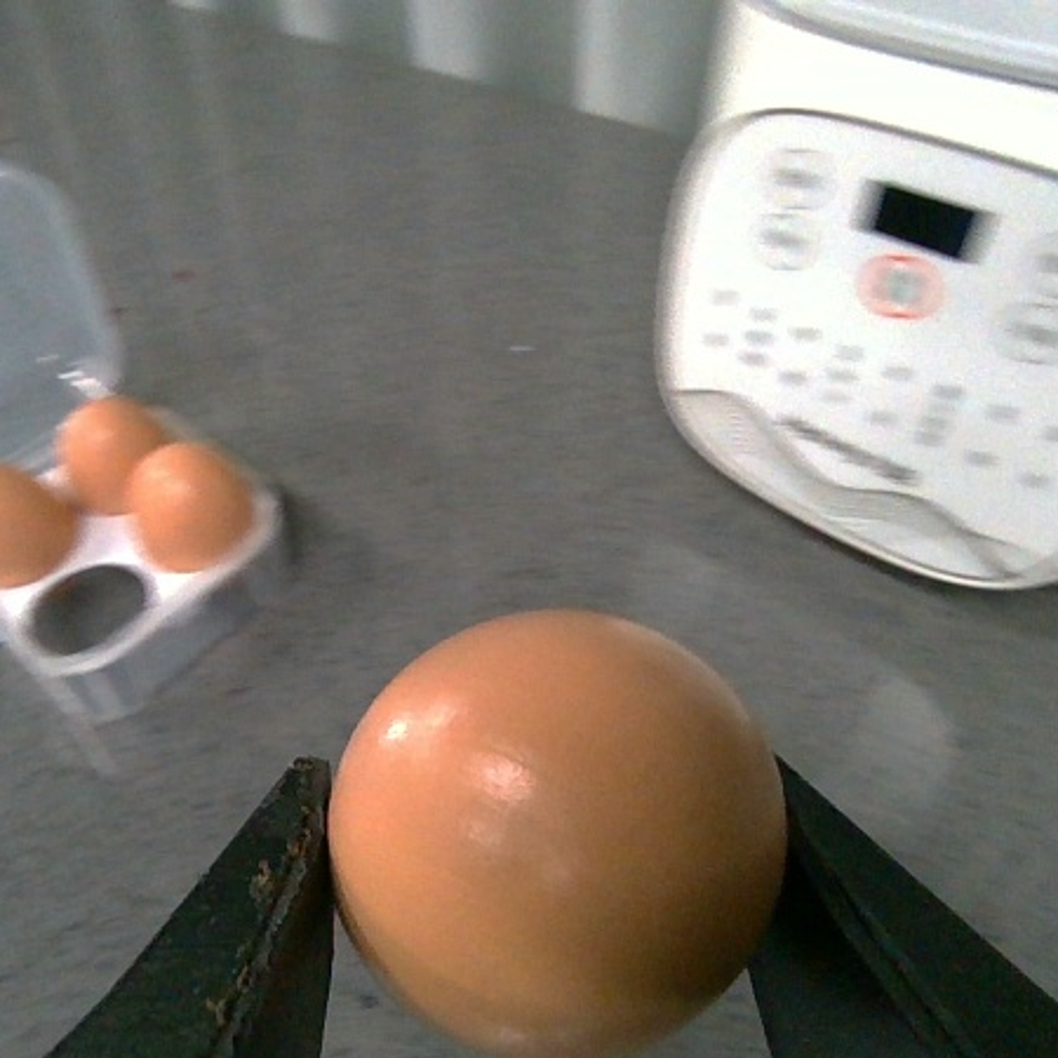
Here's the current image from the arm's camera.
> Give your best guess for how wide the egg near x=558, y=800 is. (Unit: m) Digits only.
0.040
